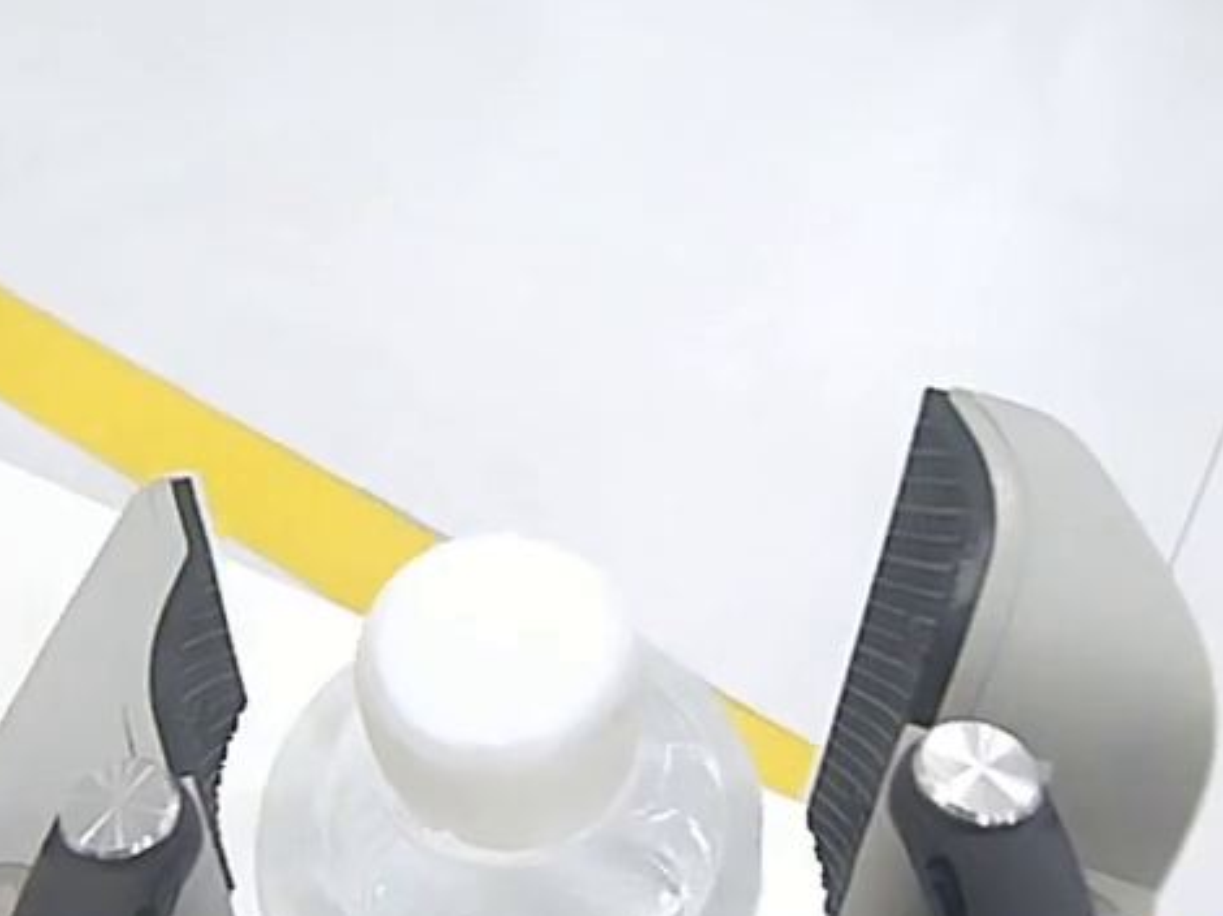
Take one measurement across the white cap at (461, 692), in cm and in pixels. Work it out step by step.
Actual size: about 2.5 cm
Opposite edges: (357, 692), (638, 692)
Size in pixels = 638 - 357 = 281 px
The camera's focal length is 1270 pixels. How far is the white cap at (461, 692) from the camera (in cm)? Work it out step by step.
Distance = focal length * actual size / size in pixels = 1270 * 2.5 / 281 = 11.3 cm
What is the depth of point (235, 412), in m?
1.154
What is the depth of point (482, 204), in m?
1.348
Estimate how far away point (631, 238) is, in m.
1.331
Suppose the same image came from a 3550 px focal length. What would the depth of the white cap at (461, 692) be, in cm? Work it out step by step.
Distance = focal length * actual size / size in pixels = 3550 * 2.5 / 281 = 31.6 cm
